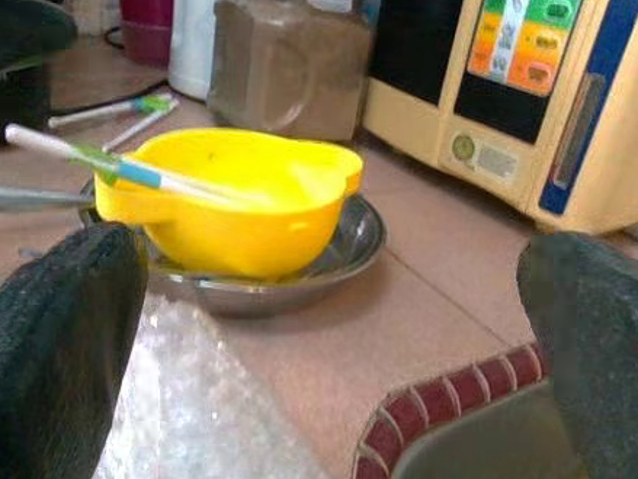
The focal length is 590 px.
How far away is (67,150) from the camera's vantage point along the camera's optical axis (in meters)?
0.23

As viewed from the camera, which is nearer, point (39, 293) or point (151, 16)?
point (39, 293)

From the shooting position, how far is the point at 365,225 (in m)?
0.32

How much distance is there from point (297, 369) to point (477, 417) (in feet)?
0.28

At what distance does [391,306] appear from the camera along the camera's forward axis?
0.31m

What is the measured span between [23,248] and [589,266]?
28.9 centimetres

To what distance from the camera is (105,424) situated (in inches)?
3.16

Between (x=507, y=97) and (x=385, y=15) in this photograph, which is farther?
(x=385, y=15)

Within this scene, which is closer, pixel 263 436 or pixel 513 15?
pixel 263 436

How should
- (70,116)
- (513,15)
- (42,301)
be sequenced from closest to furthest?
1. (42,301)
2. (513,15)
3. (70,116)

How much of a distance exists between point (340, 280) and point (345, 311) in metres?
0.04

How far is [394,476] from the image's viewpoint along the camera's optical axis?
8.72 inches

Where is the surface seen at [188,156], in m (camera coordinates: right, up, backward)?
(-0.073, 0.047, -0.322)

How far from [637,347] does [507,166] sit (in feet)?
1.11

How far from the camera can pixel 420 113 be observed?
1.471 feet

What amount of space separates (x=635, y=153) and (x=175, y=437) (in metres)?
0.33

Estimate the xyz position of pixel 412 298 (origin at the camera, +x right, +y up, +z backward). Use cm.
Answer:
(5.0, -3.2, -31.8)

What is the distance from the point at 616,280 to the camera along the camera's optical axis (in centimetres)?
7.7

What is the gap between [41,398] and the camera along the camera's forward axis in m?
0.06

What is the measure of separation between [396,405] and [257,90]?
0.29 meters

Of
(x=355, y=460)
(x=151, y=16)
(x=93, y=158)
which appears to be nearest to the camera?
(x=355, y=460)

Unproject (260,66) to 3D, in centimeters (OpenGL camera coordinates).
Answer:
(-4.5, 13.3, -44.2)

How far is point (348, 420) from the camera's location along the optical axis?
0.23 m
